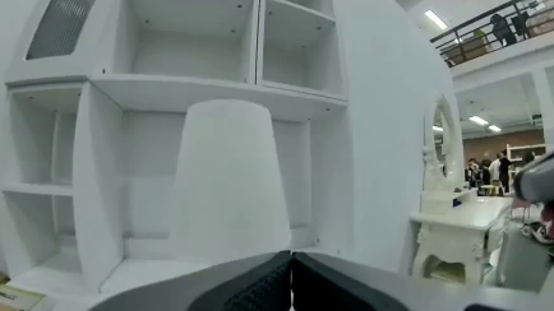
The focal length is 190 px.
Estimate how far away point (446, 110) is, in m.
1.338
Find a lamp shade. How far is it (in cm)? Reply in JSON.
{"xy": [229, 209], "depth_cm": 18.8}
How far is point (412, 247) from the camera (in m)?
1.082
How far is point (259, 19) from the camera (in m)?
0.485
